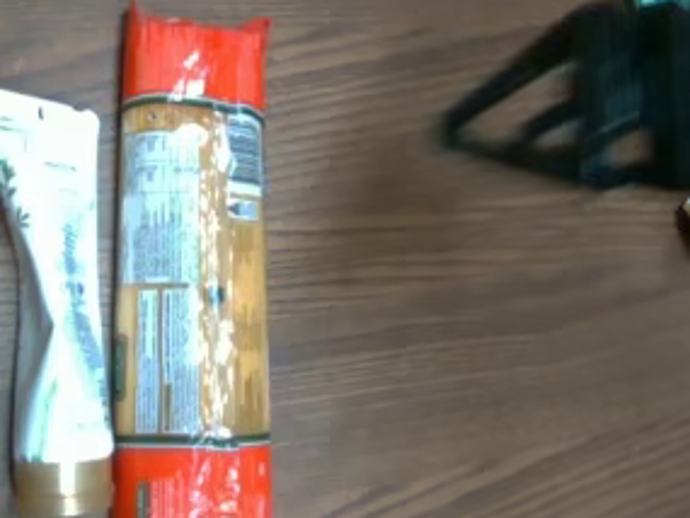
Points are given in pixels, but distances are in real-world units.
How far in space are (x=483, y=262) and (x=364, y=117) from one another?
12.1 cm

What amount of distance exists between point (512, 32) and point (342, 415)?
0.948ft

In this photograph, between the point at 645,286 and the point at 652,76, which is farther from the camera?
the point at 645,286

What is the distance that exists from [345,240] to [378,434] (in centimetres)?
11.9

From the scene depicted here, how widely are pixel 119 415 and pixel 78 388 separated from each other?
3.8 centimetres

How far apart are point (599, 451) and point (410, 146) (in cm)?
23.6

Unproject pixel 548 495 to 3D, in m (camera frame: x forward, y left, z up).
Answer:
(0.512, -0.128, -0.151)

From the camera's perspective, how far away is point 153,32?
42.4 cm

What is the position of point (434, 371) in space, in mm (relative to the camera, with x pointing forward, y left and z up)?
(494, -54, -70)

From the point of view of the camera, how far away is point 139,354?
1.295 feet

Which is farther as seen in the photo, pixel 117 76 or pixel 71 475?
pixel 117 76

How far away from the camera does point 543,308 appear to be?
1.752 feet

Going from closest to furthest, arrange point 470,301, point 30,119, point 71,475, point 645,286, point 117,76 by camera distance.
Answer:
point 71,475 < point 30,119 < point 117,76 < point 470,301 < point 645,286

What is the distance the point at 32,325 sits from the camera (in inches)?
15.14

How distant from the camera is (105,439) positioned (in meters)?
0.371

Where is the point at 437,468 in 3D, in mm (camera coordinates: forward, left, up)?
(484, -55, -128)

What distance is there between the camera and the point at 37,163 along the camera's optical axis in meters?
0.374

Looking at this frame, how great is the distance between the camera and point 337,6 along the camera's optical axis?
51.1 cm

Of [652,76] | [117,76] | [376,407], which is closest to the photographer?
[652,76]

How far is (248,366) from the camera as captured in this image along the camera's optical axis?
0.415m

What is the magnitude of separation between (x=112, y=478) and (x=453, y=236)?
10.23 inches

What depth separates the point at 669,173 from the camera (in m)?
0.302

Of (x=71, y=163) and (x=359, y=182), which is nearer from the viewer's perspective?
(x=71, y=163)
